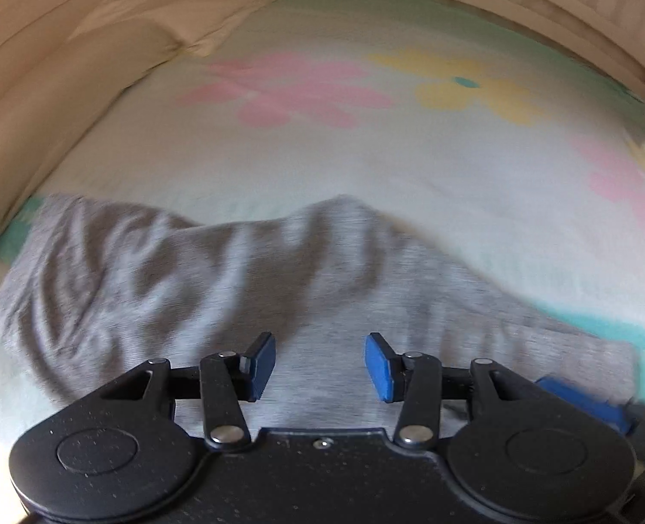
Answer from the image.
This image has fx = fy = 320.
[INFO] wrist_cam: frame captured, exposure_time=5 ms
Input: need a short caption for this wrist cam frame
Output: Gripper over grey fabric on bed
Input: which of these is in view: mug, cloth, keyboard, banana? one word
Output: Cloth
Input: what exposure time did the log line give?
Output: 5 ms
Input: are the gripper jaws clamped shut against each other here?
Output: No, there's a clear gap between the two jaws.
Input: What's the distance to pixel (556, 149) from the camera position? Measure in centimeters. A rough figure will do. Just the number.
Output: 35
